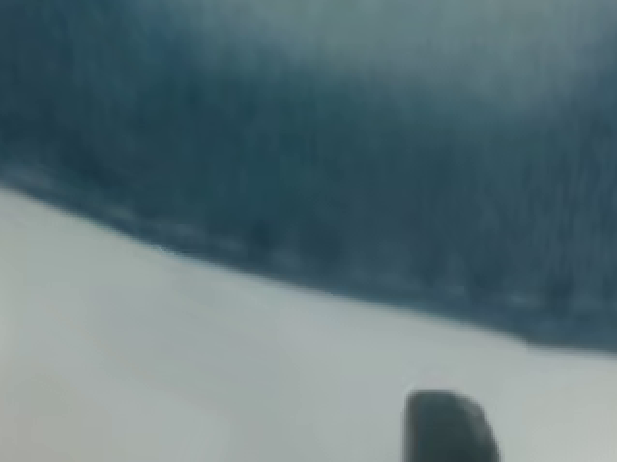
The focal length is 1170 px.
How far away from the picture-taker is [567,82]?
30.7cm

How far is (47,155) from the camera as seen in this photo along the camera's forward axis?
379 mm

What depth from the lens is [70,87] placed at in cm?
37.3

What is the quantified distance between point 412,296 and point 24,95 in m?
0.15

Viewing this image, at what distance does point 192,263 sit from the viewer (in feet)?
1.20

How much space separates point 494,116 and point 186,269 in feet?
0.36

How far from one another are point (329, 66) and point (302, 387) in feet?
0.31

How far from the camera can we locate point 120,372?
1.247 ft

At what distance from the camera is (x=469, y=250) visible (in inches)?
12.65

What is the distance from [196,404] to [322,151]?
0.09 m

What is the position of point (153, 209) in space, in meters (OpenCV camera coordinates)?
(-0.048, -0.007, 0.364)

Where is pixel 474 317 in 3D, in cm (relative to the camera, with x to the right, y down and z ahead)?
(4.5, 2.4, 32.4)

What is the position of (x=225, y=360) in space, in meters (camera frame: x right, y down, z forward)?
(-0.026, 0.040, 0.363)

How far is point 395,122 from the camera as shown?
1.073 ft

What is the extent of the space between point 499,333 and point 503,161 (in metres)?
0.05

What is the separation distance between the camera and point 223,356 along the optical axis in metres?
0.36

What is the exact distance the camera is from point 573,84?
1.004 ft

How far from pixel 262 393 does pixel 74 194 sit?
89 millimetres
